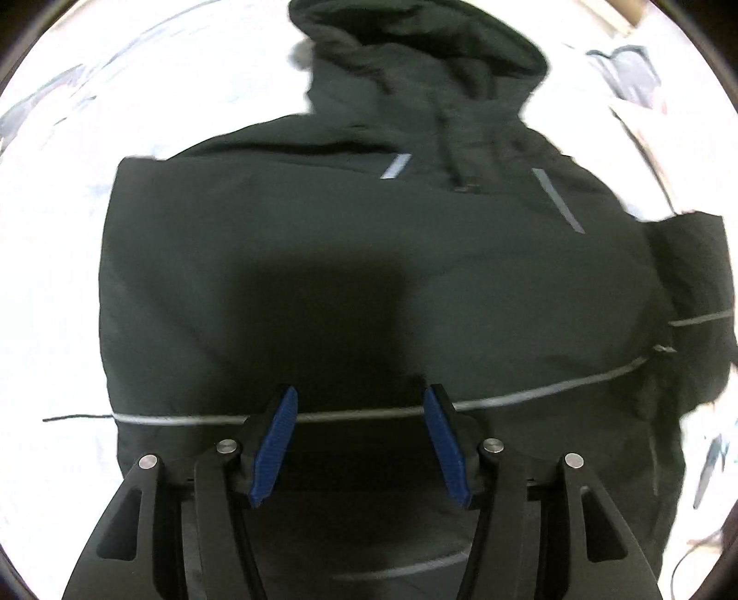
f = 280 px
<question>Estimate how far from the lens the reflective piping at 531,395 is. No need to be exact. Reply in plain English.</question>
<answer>Close to 152 mm.</answer>
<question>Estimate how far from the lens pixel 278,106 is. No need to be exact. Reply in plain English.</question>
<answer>Close to 206 mm.</answer>
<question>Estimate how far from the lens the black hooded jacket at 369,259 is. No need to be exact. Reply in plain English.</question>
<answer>Close to 158 mm.</answer>
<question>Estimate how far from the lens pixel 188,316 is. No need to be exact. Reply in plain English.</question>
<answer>Close to 134 mm.</answer>
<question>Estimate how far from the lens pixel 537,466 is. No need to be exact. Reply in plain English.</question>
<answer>Close to 65 mm.</answer>
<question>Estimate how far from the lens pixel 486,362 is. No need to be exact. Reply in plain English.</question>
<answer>Close to 154 mm.</answer>
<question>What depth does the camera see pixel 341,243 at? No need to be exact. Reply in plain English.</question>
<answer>The depth is 158 mm.</answer>
